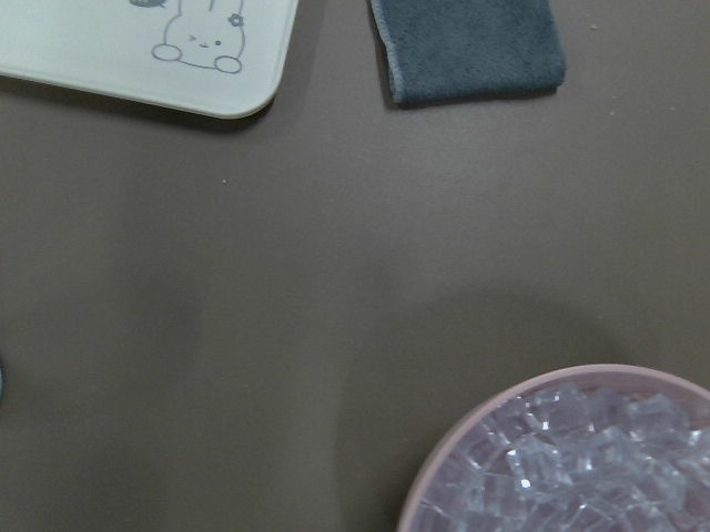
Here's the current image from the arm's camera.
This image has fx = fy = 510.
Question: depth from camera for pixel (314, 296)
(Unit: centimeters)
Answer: It's 32.6 cm away.

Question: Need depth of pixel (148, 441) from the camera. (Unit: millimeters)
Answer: Estimated at 304 mm.

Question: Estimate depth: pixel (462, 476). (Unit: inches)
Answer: Pixel (462, 476) sits about 10.2 in away.

